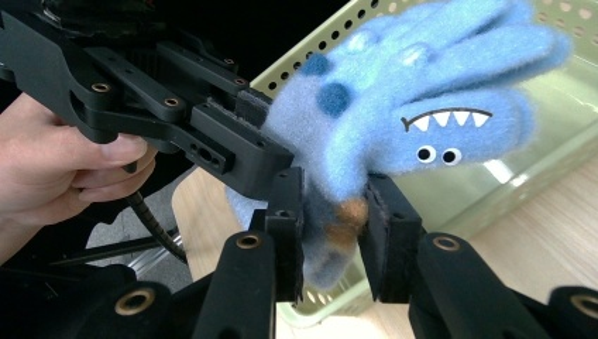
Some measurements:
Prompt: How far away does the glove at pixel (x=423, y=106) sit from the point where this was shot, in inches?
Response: 3.2 in

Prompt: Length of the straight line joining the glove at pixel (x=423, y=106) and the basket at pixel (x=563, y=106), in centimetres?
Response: 23.0 cm

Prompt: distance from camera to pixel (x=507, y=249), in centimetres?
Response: 21.2 cm

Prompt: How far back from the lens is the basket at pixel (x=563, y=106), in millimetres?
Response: 234 mm

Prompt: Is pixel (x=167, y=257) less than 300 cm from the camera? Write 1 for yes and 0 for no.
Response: 1

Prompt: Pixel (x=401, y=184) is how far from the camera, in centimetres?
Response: 26.8 cm

